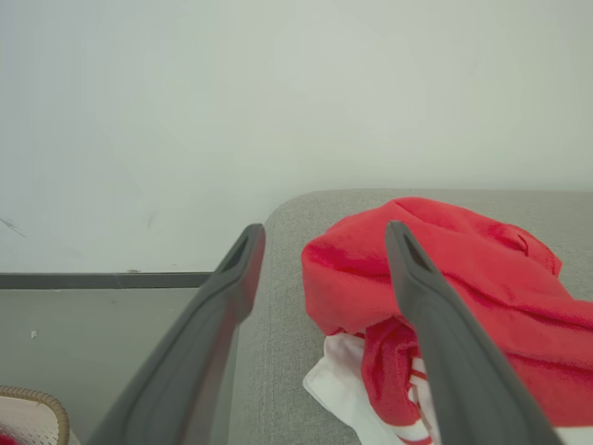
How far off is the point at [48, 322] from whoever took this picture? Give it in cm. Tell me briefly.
Along the camera's viewing axis, the point at [48, 322] is 57.1cm out.
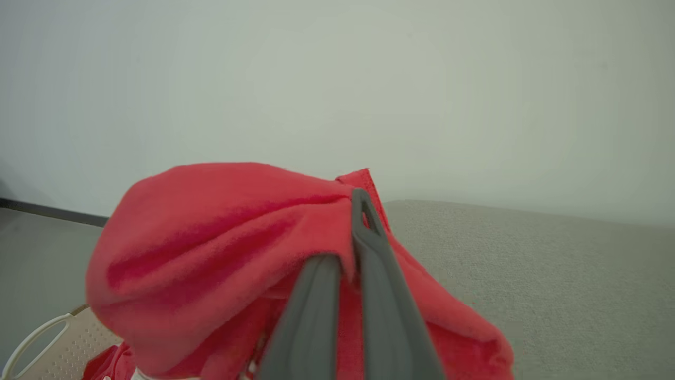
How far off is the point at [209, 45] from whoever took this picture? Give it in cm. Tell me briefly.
Along the camera's viewing axis, the point at [209, 45] is 48.8cm out.
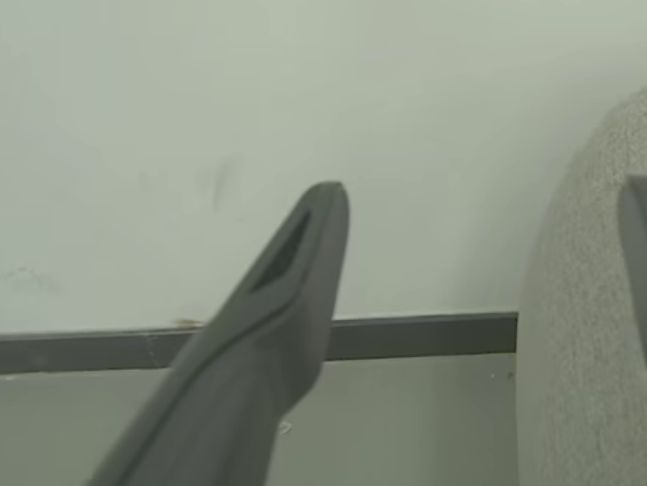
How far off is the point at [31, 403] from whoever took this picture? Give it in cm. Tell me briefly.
Along the camera's viewing axis, the point at [31, 403] is 62.0cm out.
